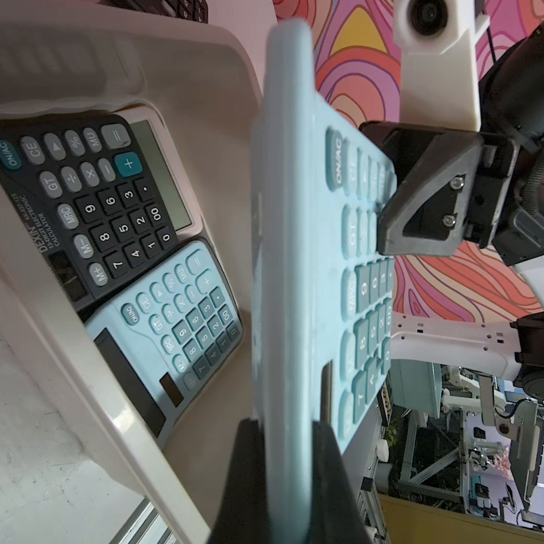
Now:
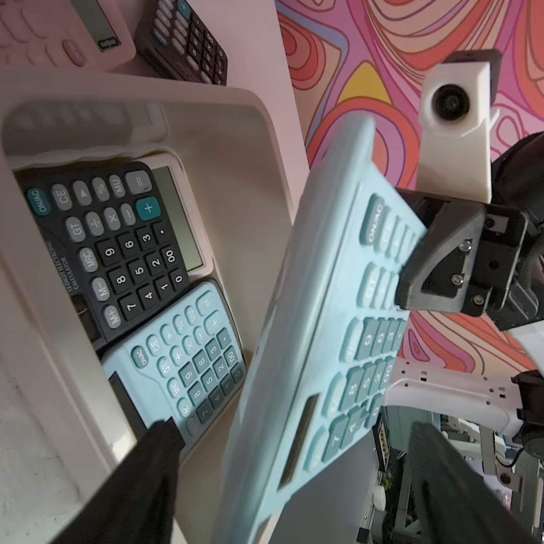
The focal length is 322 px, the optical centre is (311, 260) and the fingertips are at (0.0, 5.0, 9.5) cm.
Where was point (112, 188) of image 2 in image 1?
[87, 141]
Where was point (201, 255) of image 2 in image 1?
[188, 214]
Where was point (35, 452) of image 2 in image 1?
[34, 407]
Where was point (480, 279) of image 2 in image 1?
[471, 217]
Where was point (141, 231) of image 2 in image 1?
[123, 187]
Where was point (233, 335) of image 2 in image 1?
[227, 294]
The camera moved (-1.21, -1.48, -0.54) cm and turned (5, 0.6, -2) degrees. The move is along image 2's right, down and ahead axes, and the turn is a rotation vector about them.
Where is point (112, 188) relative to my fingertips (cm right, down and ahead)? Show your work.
Match in image 1: (87, 141)
Lens distortion: small, but non-square pixels can throw off triangulation
Depth by eye ≈ 24.6 cm
Right of the camera ≈ -15.3 cm
Down from the camera ≈ -5.2 cm
Offset = (right, down, depth) − fingertips = (-15.3, -5.2, 24.6) − (0.0, 5.0, 9.5) = (-15.3, -10.2, 15.1) cm
Between the fingers? no
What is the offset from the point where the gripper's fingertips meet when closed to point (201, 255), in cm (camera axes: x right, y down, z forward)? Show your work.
Match in image 1: (188, 214)
Lens distortion: small, but non-square pixels can throw off triangulation
Depth by eye ≈ 32.7 cm
Right of the camera ≈ -11.3 cm
Down from the camera ≈ -0.4 cm
Offset = (right, down, depth) − fingertips = (-11.3, -0.4, 32.7) − (0.0, 5.0, 9.5) = (-11.3, -5.4, 23.2) cm
Between the fingers? no
